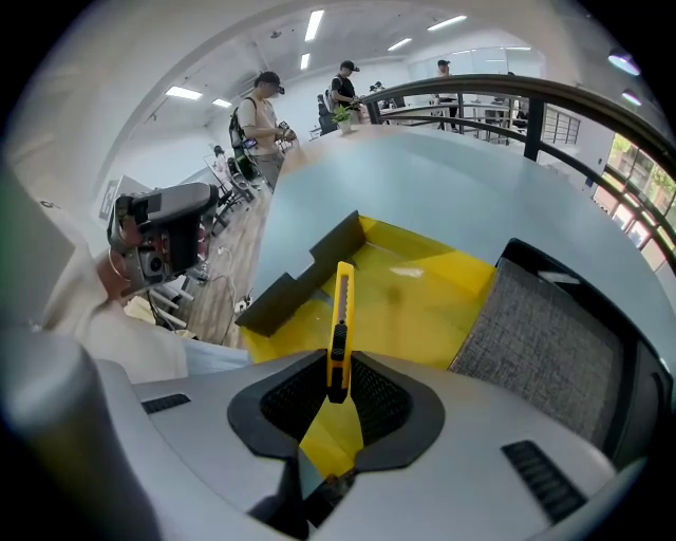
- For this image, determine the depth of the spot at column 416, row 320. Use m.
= 0.139
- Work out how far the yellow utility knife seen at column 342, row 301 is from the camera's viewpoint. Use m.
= 0.113
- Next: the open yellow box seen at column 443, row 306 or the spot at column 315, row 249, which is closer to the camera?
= open yellow box seen at column 443, row 306
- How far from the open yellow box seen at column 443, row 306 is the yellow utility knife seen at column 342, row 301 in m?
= 0.100
